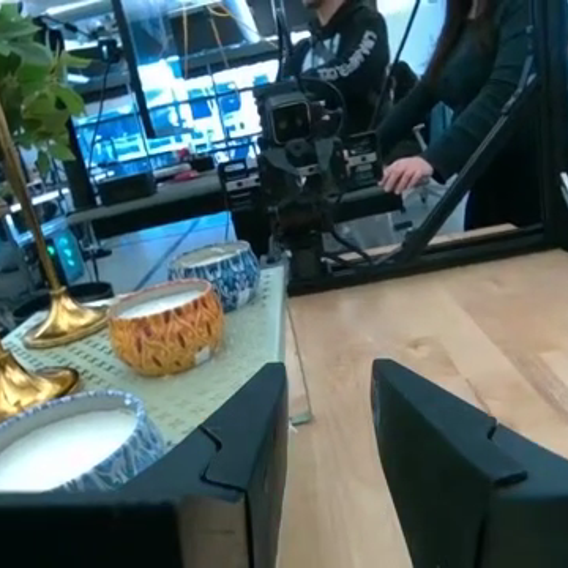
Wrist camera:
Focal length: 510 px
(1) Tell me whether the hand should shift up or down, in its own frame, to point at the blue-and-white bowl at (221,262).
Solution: Go down.
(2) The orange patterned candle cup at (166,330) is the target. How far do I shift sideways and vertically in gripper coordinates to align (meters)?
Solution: Move 0.065 m left and 0.050 m down.
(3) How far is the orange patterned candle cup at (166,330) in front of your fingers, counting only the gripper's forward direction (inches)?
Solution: I'd say 5.3 in.
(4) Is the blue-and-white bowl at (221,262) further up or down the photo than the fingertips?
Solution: The blue-and-white bowl at (221,262) is further up in the photo.
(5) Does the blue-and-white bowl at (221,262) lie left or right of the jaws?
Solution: Left, judging by the image.
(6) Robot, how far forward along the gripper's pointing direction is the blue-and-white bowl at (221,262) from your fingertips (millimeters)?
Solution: Something like 215 mm.
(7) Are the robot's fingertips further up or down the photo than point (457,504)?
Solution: The robot's fingertips are further up in the photo.
